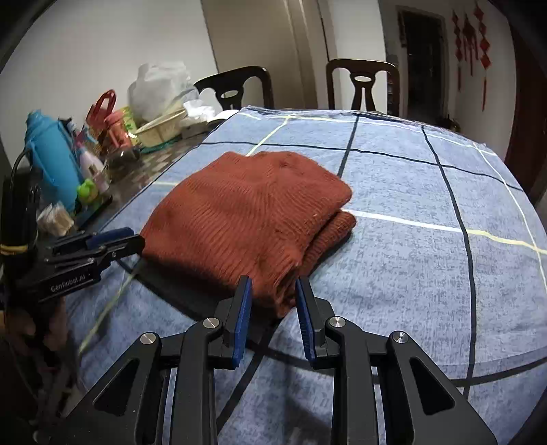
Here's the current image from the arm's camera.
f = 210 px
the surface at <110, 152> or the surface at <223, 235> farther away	the surface at <110, 152>
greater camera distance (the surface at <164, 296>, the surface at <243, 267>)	the surface at <164, 296>
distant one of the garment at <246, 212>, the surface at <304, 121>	the surface at <304, 121>
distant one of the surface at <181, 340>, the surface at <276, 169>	the surface at <276, 169>
